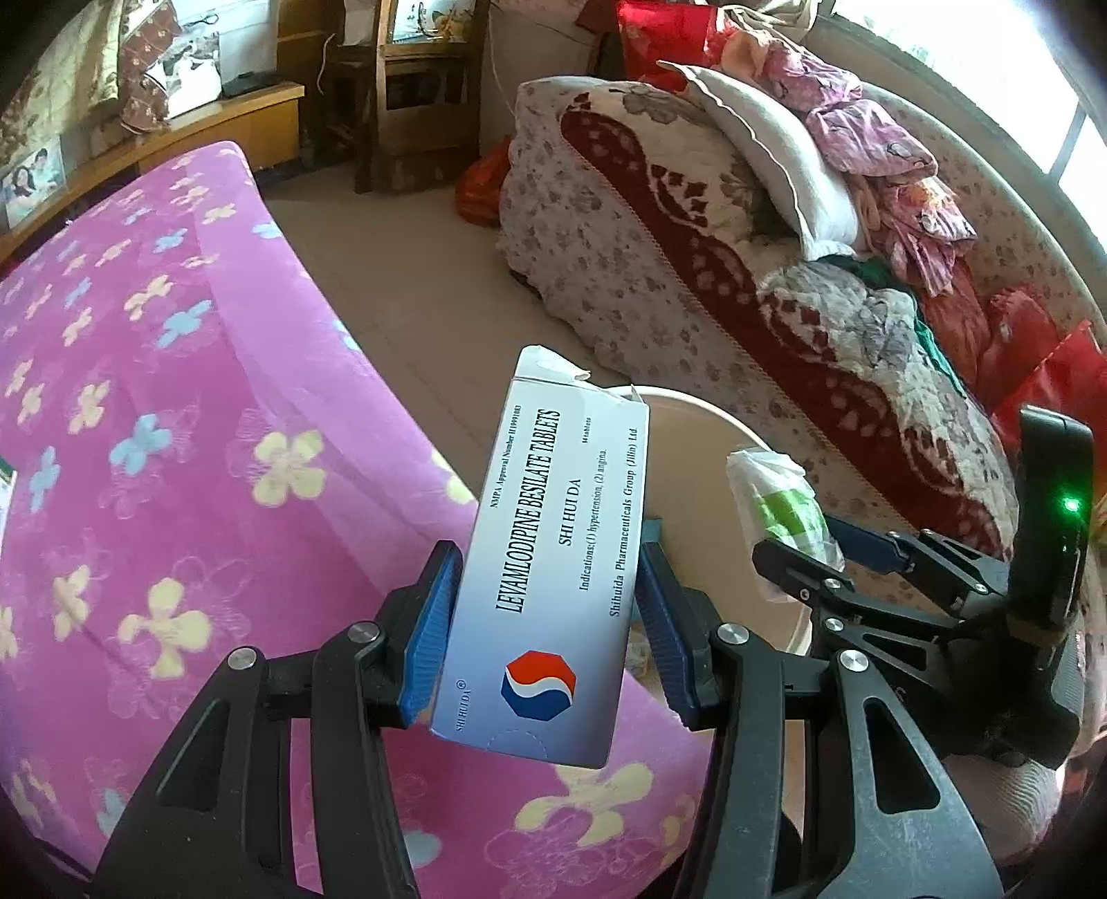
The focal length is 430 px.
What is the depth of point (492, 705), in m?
0.09
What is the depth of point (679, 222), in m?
0.51
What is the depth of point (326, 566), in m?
0.14
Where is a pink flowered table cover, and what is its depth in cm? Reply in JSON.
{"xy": [225, 478], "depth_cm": 14.8}
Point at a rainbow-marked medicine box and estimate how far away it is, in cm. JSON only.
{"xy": [532, 675], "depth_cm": 9.4}
